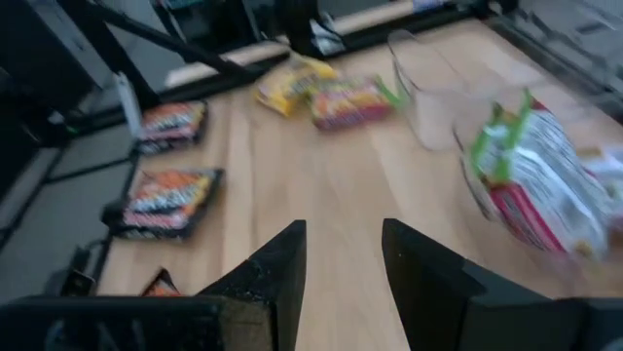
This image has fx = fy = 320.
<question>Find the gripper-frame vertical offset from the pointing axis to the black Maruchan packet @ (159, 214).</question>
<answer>down 14.8 cm</answer>
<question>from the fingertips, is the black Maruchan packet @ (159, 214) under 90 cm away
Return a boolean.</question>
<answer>true</answer>
